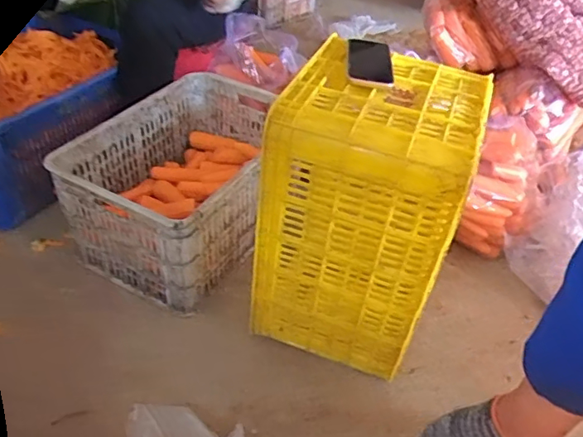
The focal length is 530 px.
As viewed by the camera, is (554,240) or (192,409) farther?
(554,240)

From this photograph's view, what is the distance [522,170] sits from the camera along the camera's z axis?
3.895 feet

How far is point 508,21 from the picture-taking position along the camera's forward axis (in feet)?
4.627

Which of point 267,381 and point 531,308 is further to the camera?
point 531,308

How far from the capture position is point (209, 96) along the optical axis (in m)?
1.513

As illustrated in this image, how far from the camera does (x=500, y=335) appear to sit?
3.768 ft

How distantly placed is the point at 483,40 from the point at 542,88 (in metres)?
0.309

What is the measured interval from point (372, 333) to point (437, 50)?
0.966 metres

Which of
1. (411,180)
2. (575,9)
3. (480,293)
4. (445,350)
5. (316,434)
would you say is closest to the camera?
(411,180)

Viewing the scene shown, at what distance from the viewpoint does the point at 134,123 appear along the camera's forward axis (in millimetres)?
1335

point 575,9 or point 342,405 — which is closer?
point 342,405

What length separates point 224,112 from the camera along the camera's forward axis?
4.910 feet

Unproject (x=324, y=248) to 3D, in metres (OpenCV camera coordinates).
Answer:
(0.054, 0.050, 0.875)

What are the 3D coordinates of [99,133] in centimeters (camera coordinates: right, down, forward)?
(-44.2, -19.6, 122.5)

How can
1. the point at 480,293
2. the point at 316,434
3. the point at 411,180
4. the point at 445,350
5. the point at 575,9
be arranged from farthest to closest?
1. the point at 575,9
2. the point at 480,293
3. the point at 445,350
4. the point at 316,434
5. the point at 411,180

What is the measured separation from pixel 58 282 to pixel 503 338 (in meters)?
0.984

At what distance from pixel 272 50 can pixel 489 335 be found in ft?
3.904

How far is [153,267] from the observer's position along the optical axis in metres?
1.124

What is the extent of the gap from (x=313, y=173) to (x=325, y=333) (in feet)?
1.201

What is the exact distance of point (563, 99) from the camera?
1415 mm

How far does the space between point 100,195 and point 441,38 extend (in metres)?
1.024

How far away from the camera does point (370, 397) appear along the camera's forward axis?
1.026 m

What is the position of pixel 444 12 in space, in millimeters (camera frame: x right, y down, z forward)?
(445, -601, 1545)
